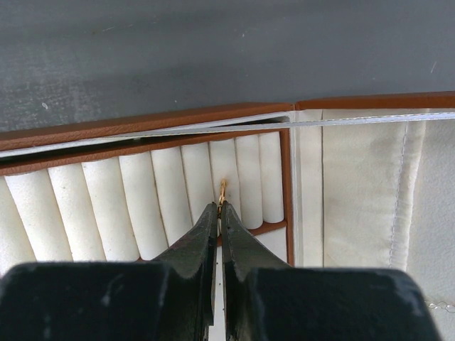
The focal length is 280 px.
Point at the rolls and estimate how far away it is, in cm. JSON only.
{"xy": [167, 195], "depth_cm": 14.1}
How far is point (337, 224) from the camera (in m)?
0.170
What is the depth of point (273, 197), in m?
0.163
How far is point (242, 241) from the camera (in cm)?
9.4
